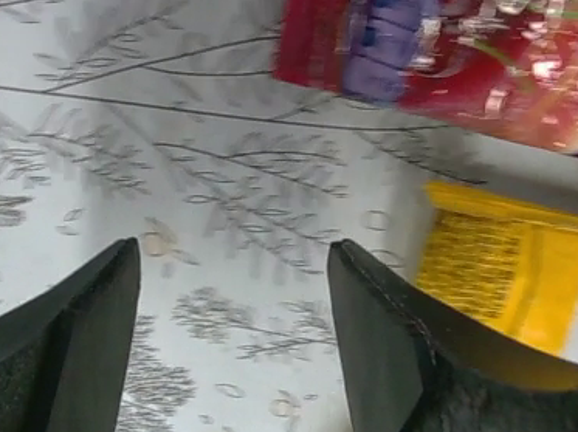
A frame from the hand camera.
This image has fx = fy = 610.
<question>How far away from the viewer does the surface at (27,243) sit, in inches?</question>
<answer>The surface at (27,243) sits about 6.8 inches away.</answer>
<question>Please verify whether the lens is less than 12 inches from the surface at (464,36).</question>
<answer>yes</answer>
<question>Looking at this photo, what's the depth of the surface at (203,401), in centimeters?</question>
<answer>About 19.0 centimeters from the camera.</answer>
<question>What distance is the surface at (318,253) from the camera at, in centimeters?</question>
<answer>17.0 centimeters, roughly.</answer>
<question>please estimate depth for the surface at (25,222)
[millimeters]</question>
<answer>The surface at (25,222) sits about 171 millimeters away.</answer>
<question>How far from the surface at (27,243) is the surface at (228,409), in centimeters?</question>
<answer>approx 8.0 centimeters</answer>
